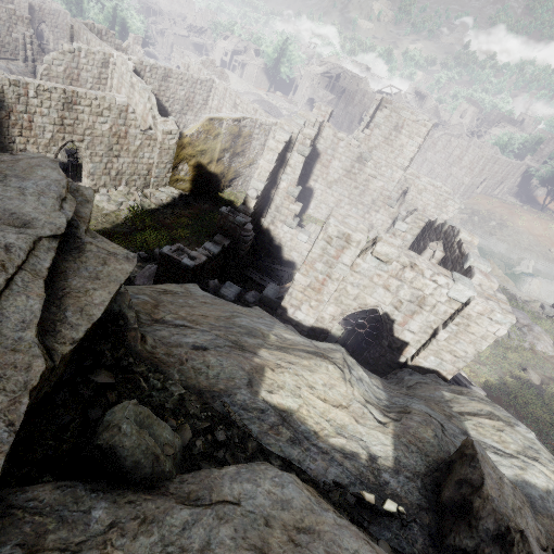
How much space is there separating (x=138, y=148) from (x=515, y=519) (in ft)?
79.4

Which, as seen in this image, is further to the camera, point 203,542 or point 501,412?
point 501,412

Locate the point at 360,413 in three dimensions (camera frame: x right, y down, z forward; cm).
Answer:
(137, 226, 590)

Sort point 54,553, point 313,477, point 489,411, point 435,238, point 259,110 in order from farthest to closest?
1. point 259,110
2. point 435,238
3. point 489,411
4. point 313,477
5. point 54,553

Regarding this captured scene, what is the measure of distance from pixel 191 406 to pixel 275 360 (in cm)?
181

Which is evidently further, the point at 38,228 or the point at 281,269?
the point at 281,269

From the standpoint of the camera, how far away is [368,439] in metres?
5.48

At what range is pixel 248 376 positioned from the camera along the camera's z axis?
214 inches

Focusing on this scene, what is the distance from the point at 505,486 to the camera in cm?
509

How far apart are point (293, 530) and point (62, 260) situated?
3980 millimetres

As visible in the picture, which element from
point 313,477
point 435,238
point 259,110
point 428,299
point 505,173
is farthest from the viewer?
point 505,173

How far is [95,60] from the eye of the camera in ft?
83.8

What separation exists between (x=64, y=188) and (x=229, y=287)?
8.57 m

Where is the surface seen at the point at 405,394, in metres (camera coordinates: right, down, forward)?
(2.80, 2.56, 7.75)

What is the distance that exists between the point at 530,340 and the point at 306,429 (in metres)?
25.2

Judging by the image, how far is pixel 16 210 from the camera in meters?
4.20

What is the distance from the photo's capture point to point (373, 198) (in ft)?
94.0

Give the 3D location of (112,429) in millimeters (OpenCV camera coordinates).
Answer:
(-1486, 1368, 3112)

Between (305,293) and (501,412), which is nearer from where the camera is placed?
(501,412)

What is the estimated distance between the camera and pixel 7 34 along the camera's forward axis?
35529mm

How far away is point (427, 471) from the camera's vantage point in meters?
5.34

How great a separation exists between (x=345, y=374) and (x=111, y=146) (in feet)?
69.0

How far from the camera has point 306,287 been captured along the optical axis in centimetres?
1140
